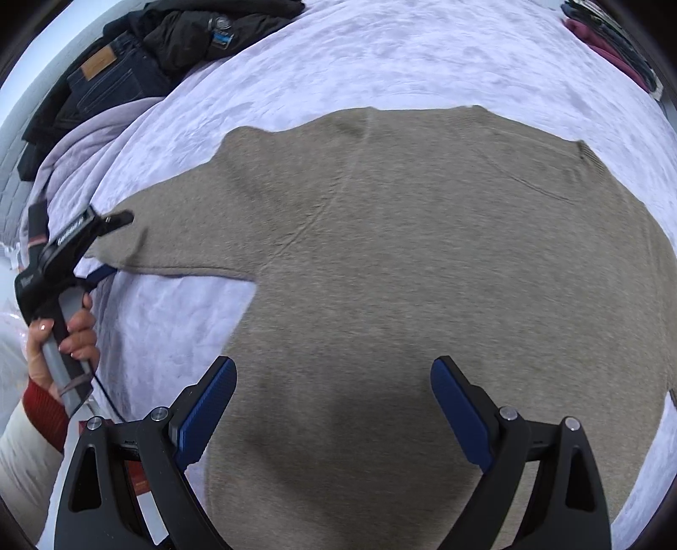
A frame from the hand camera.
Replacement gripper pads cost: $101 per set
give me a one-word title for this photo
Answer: Laundry
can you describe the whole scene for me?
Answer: A plain brownish-grey long-sleeved top is spread out on a pale, soft-looking cover, with other clothes piled in the top corners. Two black gripper fingers with blue pads reach in from the bottom. On the left, a hand holds a black and grey handheld device over the end of a sleeve.
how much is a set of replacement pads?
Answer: $101 per set
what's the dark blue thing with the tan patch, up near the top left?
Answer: Folded dark jeans
In three-dimensional space, how far apart are pixel (x=433, y=137) and the spot @ (x=423, y=275)? Use cm. Return JSON.
Answer: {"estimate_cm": 13.8}
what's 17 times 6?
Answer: 17 times 6 is 102.
